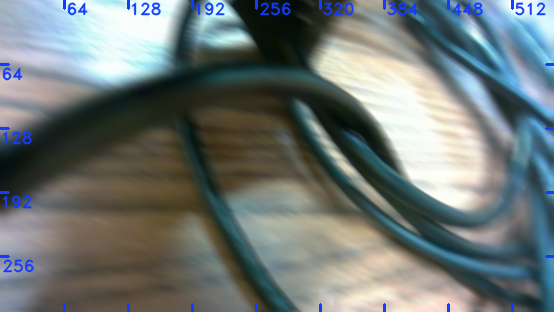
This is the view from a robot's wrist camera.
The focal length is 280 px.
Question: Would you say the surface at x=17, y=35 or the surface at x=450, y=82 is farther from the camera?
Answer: the surface at x=450, y=82

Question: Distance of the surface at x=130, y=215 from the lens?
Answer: 62 mm

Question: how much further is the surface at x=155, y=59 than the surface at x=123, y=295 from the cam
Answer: 25 mm

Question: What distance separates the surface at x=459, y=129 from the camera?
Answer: 115 mm

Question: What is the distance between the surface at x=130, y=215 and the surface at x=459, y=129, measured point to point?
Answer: 122 mm

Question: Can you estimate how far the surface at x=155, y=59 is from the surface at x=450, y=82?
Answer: 123 mm

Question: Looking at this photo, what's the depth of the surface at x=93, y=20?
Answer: 79 mm

